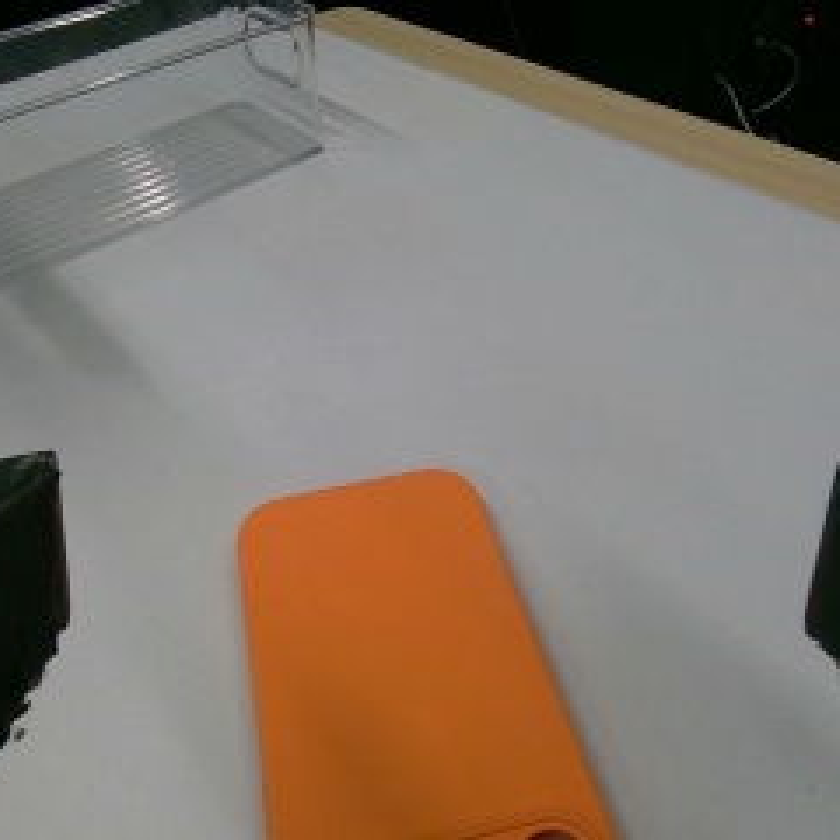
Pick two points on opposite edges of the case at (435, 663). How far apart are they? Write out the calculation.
Physical span ≈ 7.4 cm
Opposite edges: (254, 683), (539, 652)
Span in the image = √((539 − 254)² + (683 − 652)²) = 287 px
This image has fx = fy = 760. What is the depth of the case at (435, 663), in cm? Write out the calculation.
Depth = focal length × physical span / span in the image = 760 × 7.4 / 287 = 19.6 cm
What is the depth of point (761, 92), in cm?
138.5
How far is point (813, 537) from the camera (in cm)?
22.6
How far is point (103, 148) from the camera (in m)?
0.41
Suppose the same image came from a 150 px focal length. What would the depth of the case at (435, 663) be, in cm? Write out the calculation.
Depth = focal length × physical span / span in the image = 150 × 7.4 / 287 = 3.9 cm
